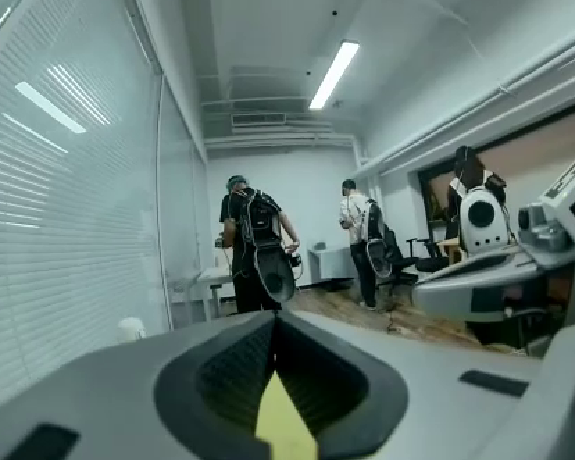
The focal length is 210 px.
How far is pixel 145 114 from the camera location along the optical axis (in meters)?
0.914

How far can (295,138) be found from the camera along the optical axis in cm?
326.7

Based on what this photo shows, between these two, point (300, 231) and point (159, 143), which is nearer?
point (159, 143)

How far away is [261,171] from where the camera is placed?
334.2 cm

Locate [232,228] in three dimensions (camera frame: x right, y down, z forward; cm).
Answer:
(-42.1, -0.8, 156.6)

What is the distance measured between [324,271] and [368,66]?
3049 mm

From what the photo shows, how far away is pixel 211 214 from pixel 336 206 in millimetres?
2087

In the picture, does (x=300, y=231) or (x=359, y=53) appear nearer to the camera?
(x=359, y=53)

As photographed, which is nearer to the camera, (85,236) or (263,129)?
(85,236)

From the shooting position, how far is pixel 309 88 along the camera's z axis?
2757 mm

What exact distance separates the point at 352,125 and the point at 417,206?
1.823 metres

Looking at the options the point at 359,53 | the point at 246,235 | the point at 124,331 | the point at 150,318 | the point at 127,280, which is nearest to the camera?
the point at 124,331

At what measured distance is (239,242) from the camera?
62.46 inches

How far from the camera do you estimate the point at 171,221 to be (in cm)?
132.7

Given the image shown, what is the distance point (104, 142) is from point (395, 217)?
367.7cm

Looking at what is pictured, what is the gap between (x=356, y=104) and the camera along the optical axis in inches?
123.53

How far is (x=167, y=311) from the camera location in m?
1.083

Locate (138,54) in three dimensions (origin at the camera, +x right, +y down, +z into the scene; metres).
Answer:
(-0.804, -0.946, 0.738)

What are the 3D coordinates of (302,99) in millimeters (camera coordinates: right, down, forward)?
(252, -2005, 2851)

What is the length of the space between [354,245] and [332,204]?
1.142 metres

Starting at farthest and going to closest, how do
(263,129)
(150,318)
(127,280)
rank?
(263,129)
(150,318)
(127,280)

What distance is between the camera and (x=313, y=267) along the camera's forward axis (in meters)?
3.429

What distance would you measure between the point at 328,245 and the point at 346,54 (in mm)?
2709
